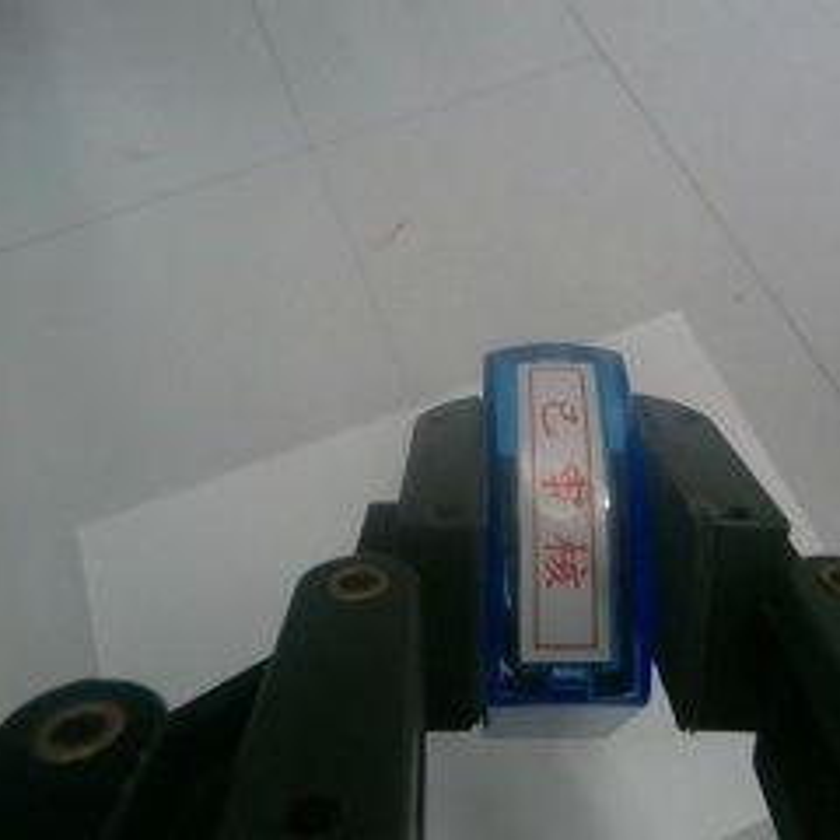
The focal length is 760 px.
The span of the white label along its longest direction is 3.4 centimetres.
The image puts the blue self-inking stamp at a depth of 8.4 centimetres.
